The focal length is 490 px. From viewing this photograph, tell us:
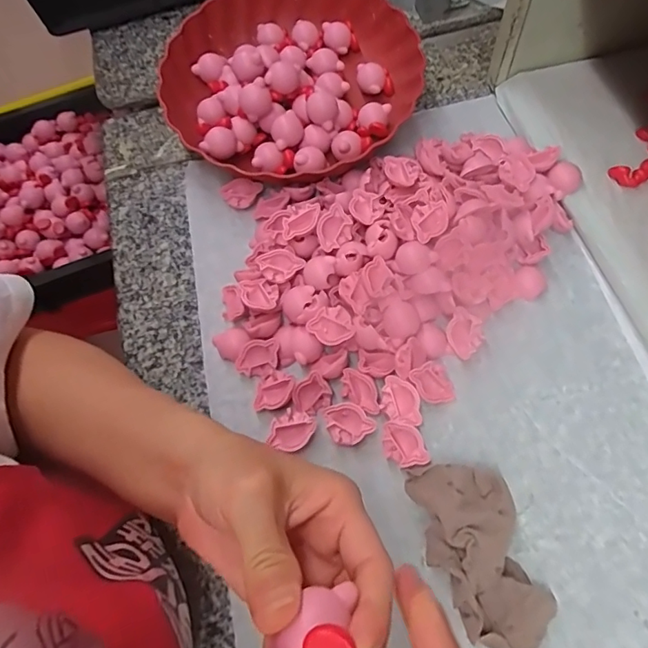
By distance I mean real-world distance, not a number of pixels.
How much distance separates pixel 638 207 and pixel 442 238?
0.175 metres

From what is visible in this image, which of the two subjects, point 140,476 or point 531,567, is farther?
point 531,567

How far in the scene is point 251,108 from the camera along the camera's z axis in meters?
0.422

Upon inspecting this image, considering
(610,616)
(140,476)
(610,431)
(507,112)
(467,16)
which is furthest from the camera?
(467,16)

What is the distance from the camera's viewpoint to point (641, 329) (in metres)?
0.361

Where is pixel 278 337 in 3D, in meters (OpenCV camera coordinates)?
(-0.034, 0.008, 0.384)

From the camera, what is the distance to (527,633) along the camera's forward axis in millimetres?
311

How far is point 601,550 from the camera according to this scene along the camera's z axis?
13.00 inches

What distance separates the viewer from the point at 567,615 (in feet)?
1.056

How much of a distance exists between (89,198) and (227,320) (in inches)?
17.02

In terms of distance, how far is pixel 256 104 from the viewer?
0.421m

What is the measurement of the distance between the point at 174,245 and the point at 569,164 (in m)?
0.356

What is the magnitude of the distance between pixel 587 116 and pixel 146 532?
48.0 centimetres

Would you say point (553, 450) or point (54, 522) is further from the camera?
point (553, 450)

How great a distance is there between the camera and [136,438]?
28.2cm

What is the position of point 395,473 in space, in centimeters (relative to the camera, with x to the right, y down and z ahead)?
(5.1, 10.3, 35.6)

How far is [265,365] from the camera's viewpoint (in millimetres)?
383

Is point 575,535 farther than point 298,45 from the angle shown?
No

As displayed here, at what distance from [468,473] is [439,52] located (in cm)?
42.5

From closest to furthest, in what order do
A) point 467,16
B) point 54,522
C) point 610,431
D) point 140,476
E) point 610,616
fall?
point 54,522, point 140,476, point 610,616, point 610,431, point 467,16

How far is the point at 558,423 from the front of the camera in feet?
1.173

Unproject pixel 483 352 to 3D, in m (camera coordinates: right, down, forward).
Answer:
(0.125, 0.021, 0.378)

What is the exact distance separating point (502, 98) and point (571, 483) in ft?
1.138
